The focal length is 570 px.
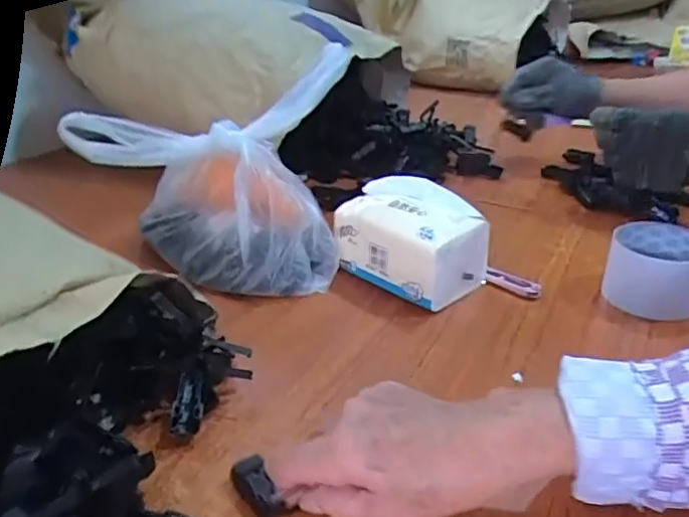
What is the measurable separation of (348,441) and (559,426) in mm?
108

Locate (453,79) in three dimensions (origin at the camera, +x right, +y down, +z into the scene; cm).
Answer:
(25.5, -42.0, 133.7)

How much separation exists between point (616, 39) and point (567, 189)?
115.6 centimetres

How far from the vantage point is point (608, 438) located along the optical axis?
0.928 ft

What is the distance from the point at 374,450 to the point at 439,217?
271mm

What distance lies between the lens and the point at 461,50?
1296 millimetres

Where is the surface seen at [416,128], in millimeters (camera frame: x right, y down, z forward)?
(107, -193, 843)

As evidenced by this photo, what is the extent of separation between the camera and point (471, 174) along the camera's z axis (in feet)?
2.718

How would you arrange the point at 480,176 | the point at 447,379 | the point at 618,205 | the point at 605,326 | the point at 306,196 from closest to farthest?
the point at 447,379 < the point at 605,326 < the point at 306,196 < the point at 618,205 < the point at 480,176

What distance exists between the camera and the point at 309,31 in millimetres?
840

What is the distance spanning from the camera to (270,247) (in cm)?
54.4

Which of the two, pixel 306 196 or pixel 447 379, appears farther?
pixel 306 196

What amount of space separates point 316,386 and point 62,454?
18.2 cm

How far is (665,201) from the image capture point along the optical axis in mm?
698

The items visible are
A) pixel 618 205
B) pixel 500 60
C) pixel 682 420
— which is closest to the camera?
pixel 682 420

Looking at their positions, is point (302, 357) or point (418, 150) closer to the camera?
point (302, 357)

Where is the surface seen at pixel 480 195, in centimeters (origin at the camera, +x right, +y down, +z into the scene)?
(17.9, -8.3, 75.1)

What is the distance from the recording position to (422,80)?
55.47 inches

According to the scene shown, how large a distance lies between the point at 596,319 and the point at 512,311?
73 mm

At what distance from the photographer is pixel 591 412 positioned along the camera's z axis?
0.289 meters

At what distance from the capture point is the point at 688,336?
0.496 meters

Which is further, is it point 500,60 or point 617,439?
point 500,60

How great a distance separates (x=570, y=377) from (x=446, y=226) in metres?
0.228
